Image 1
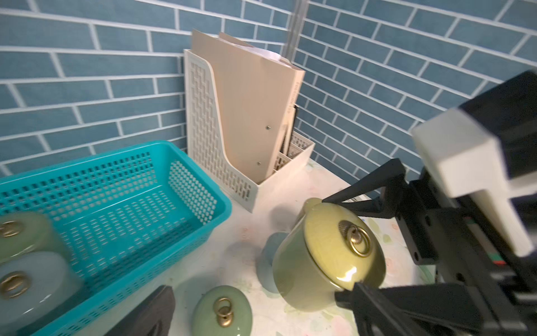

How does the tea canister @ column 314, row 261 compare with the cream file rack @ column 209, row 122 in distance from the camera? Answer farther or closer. closer
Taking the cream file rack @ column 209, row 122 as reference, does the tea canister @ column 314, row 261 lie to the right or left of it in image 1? right
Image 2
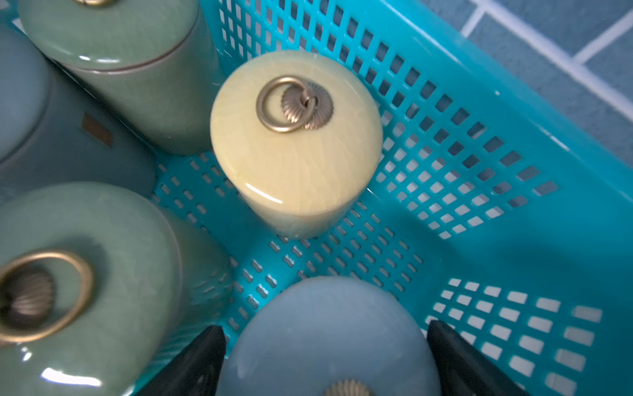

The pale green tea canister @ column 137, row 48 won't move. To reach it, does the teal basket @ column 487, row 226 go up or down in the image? up
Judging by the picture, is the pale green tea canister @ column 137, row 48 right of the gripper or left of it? left
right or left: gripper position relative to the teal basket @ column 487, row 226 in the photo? left
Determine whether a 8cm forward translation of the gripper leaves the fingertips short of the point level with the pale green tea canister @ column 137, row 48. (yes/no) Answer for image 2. No.
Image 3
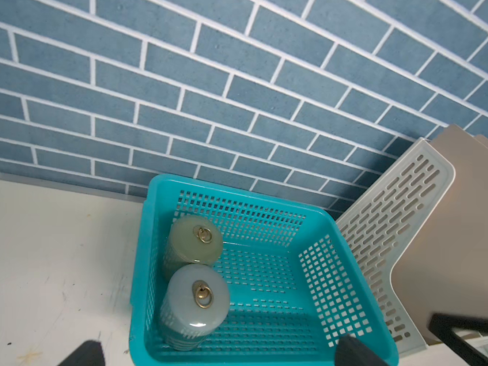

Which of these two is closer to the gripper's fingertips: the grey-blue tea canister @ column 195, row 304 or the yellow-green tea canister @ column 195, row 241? grey-blue tea canister
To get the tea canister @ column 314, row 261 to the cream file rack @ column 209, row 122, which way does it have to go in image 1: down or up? up
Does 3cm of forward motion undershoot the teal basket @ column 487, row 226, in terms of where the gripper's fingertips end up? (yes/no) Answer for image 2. Yes.
